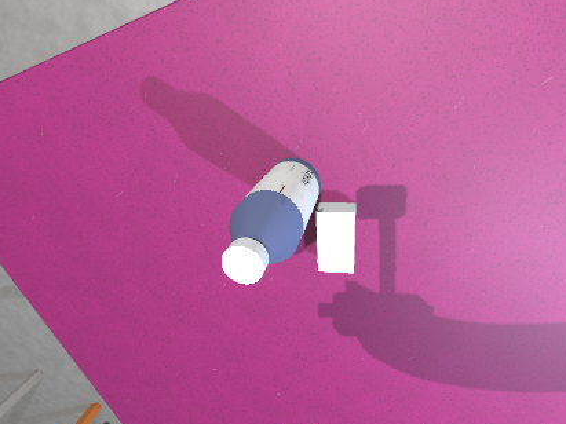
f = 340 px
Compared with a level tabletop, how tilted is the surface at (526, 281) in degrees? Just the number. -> 0
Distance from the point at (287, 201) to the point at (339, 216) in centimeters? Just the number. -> 10.0
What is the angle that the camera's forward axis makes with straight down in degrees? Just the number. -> 27
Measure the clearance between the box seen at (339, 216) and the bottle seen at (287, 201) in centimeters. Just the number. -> 0.4
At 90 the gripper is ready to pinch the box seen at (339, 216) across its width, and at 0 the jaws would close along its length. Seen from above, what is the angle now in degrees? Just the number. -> 87
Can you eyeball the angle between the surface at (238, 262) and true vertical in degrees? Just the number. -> 90
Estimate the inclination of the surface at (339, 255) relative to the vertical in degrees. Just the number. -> 90
